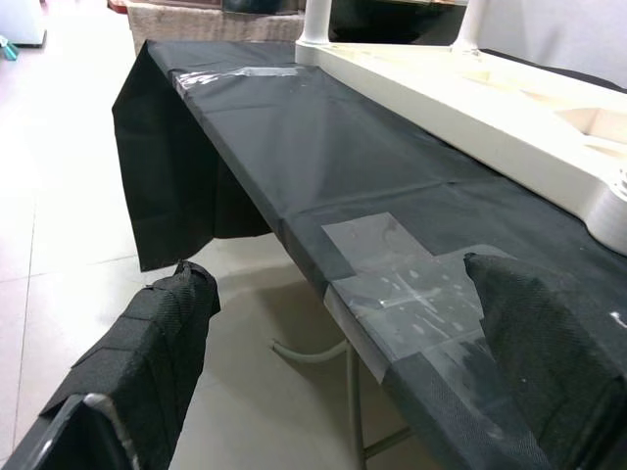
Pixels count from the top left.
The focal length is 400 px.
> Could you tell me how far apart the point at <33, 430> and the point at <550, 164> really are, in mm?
395 mm
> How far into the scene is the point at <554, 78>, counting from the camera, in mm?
655 mm
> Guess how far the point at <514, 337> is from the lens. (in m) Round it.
0.08 m
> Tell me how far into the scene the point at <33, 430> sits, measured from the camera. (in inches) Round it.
2 in
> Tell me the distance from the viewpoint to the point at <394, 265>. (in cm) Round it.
25 cm
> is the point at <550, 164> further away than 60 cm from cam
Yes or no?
no
